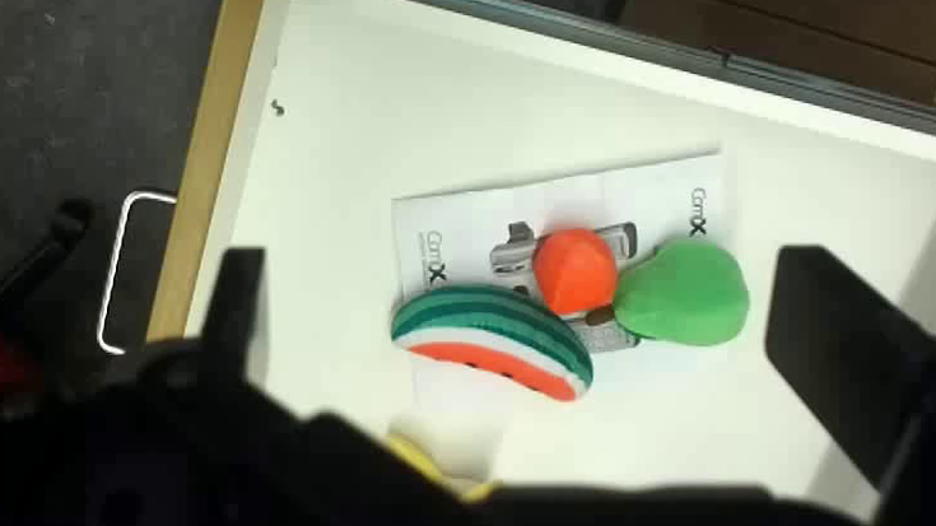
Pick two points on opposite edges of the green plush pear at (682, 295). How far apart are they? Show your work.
Real span ≈ 6.5 cm
Edges: (675, 341), (692, 238)
Apparent span = √((692 - 675)² + (341 - 238)²) = 104 px
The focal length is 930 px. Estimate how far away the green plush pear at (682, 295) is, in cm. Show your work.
Distance = focal length · real span / apparent span = 930 · 6.5 / 104 = 58.1 cm
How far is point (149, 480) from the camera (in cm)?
11.4
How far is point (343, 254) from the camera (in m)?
0.595
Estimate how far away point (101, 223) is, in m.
1.345
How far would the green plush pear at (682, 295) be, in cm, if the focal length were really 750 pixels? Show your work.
Distance = focal length · real span / apparent span = 750 · 6.5 / 104 = 46.9 cm
